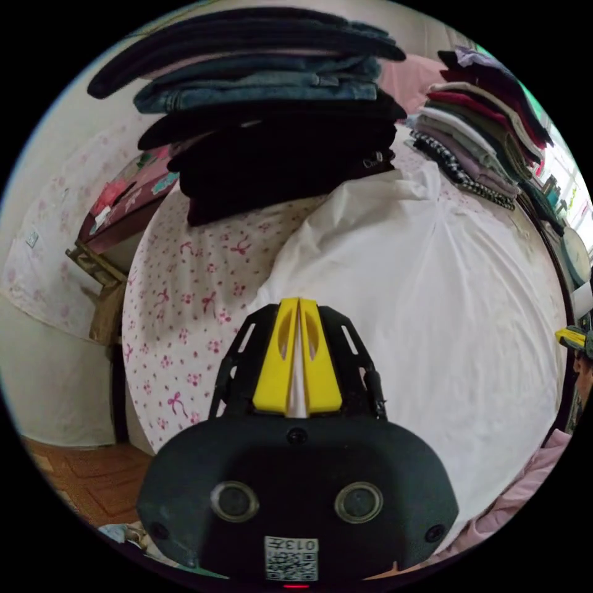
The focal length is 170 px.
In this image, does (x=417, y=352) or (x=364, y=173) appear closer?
(x=417, y=352)

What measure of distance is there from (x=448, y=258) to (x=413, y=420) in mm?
211

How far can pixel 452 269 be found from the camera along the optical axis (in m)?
0.179

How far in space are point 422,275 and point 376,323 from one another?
3.60 inches

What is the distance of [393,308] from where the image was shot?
0.550ft

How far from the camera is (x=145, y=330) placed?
182 millimetres

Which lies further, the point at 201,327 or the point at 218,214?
the point at 218,214

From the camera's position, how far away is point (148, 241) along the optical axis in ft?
0.820

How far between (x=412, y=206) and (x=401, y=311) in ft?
0.591

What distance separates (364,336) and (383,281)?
0.067 meters

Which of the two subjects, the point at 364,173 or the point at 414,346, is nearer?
the point at 414,346

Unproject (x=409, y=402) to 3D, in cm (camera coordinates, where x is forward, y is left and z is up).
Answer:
(13.2, -10.8, -9.8)

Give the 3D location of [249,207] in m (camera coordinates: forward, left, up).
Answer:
(0.228, 0.072, 0.139)

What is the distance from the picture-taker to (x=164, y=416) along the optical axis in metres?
0.140

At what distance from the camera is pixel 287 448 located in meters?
0.042

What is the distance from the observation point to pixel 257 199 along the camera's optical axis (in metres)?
0.222

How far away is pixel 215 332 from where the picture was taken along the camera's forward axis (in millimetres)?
174

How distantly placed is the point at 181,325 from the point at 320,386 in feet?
0.620

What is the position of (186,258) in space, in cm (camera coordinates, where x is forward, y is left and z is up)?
(21.8, 16.5, 6.3)

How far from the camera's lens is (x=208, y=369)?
0.525 feet
